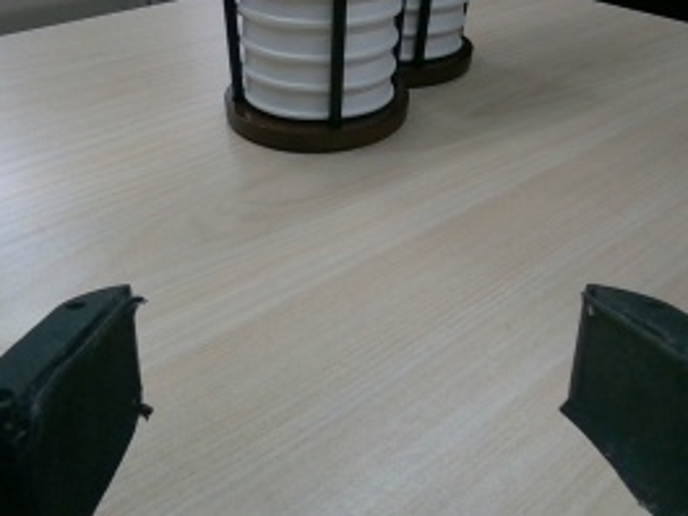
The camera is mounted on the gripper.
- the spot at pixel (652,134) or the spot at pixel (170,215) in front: the spot at pixel (170,215)
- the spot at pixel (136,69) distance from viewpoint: 0.395 meters
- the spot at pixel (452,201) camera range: 0.268 meters
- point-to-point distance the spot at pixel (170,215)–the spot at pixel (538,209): 0.168 meters
